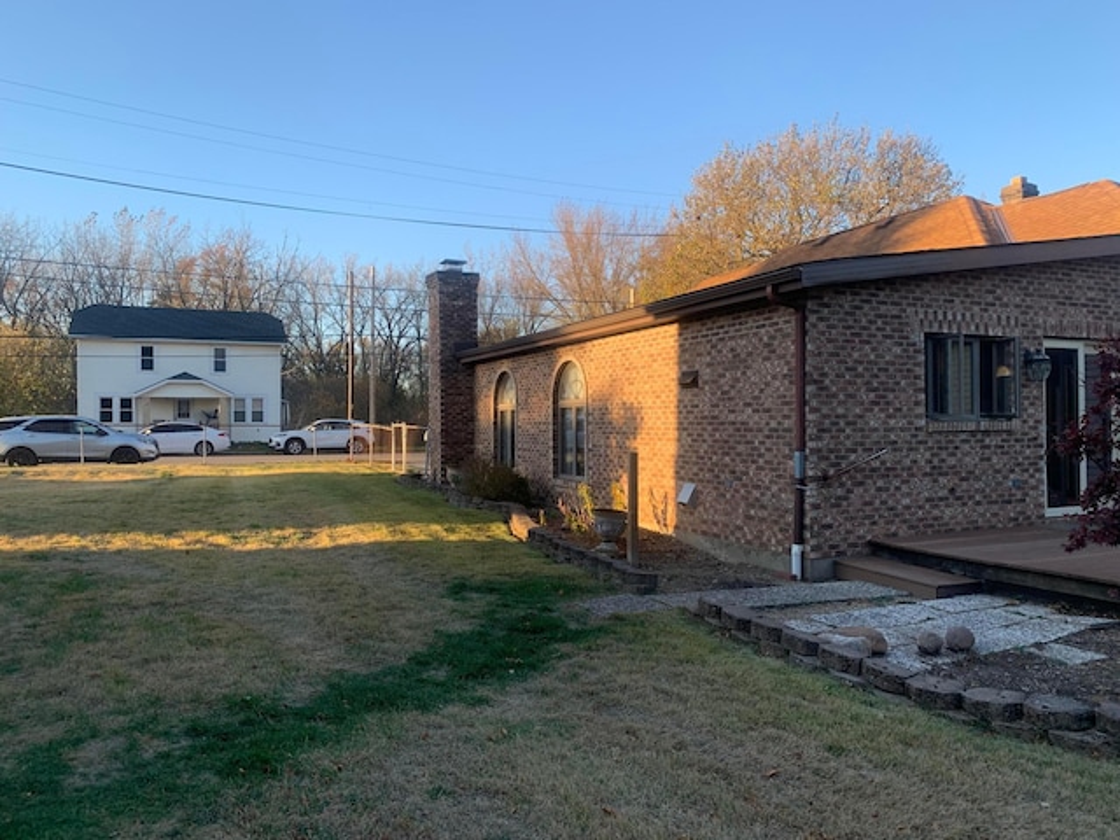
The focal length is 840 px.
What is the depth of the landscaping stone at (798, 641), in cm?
547.7
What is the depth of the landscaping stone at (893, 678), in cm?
485.5
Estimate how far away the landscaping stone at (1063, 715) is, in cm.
411.7
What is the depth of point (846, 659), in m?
5.211
